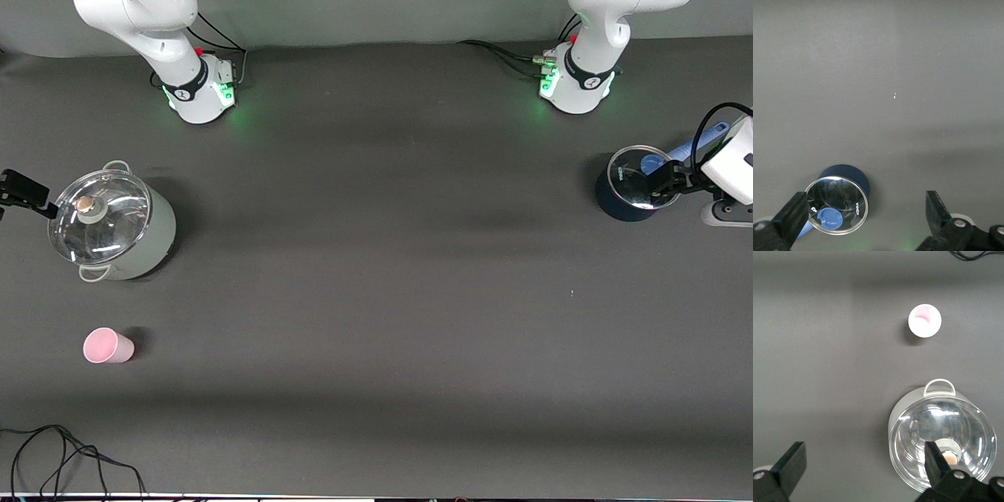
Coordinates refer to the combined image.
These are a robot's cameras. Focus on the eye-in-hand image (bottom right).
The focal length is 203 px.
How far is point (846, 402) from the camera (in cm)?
60.1
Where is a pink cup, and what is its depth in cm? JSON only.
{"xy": [924, 321], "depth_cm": 53.4}
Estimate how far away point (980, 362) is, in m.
0.558
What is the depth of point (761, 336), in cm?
59.7
